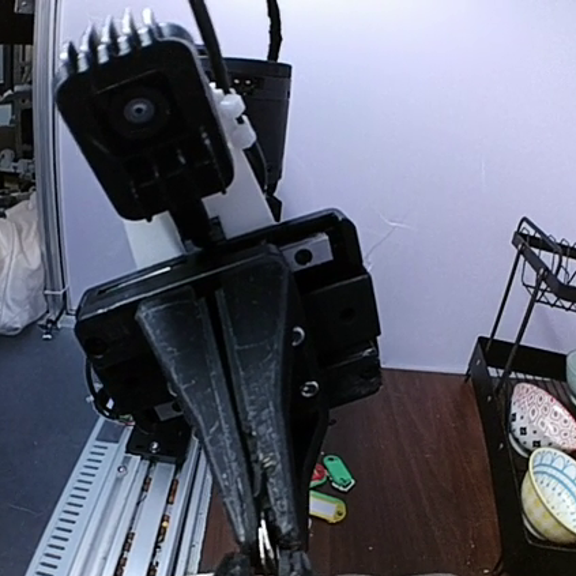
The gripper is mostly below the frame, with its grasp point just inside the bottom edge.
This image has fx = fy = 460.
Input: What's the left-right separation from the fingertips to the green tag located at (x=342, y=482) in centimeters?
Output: right by 9.3
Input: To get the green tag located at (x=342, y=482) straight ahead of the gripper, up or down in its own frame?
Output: down
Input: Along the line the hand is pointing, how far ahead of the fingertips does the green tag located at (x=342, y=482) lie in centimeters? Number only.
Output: 31.4
